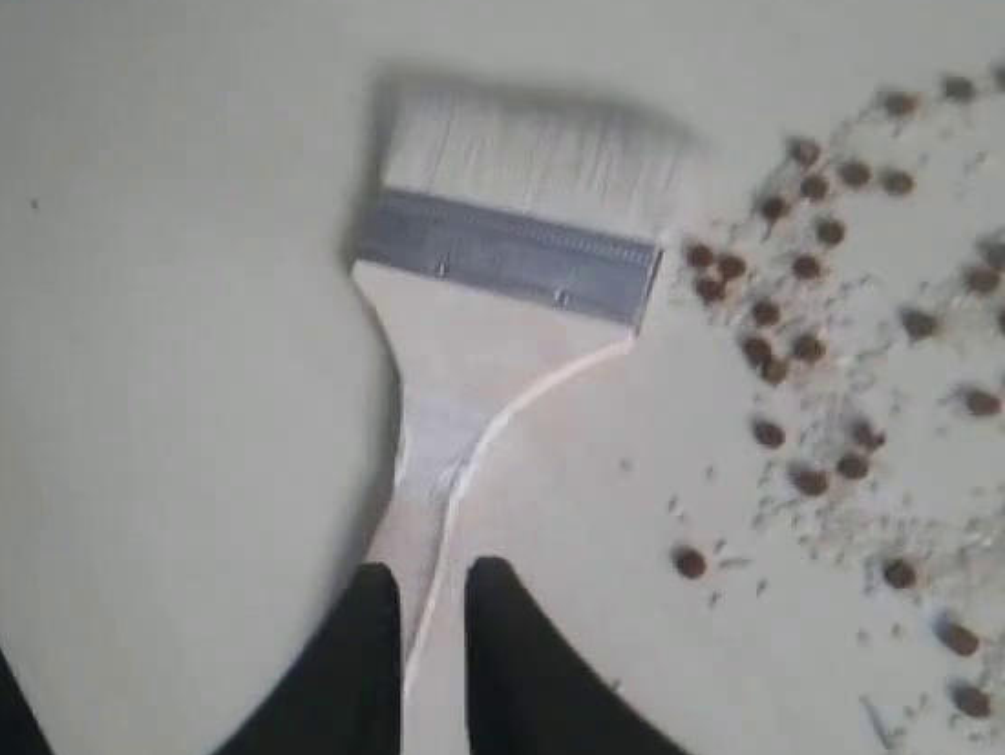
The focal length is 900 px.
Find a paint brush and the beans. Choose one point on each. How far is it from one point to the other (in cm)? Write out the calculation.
Paint brush: at (503, 269), depth ≈ 28.5 cm
Beans: at (808, 348), depth ≈ 26.2 cm
Offset in the image plane ≈ 9.0 cm
Depth offset = 28.5 - 26.2 = 2.3 cm
Total distance = √(offset in the image plane² + depth offset²) = √(9.0² + 2.3²) = 9.3 cm
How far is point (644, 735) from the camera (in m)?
0.077
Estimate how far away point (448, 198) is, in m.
0.298
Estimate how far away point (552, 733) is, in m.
0.077
